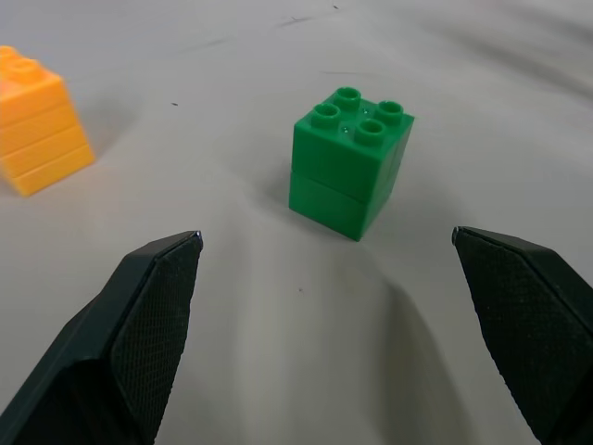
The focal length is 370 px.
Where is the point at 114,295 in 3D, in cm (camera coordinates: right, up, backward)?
(-3.2, -1.3, -6.4)

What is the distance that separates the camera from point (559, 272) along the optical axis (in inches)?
2.66

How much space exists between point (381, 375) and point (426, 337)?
0.065 feet

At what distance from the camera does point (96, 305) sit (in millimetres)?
62

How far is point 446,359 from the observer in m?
0.108

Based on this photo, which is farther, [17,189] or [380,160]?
[17,189]

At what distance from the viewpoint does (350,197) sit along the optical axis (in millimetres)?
129

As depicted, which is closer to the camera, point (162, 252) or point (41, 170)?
point (162, 252)

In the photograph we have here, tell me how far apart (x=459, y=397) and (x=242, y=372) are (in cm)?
6.1

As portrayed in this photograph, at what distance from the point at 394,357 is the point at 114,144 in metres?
0.162

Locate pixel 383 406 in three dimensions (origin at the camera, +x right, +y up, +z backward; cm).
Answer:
(2.3, -5.1, -9.9)

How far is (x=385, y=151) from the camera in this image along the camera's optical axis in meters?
0.117

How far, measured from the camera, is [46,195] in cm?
15.7

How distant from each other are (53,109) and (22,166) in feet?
0.088

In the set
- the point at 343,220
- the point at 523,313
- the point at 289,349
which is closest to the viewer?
the point at 523,313

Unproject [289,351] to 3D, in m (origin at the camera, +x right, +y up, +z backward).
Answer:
(-0.002, -0.039, -0.109)

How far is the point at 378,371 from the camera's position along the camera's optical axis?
0.106 meters

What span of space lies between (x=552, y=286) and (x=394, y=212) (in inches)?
3.55

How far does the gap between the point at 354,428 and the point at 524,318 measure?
0.171ft

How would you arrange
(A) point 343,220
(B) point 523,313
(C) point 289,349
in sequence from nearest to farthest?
(B) point 523,313 < (C) point 289,349 < (A) point 343,220

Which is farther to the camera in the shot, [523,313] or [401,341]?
[401,341]

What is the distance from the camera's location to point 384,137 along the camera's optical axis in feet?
0.394

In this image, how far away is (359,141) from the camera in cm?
11.8
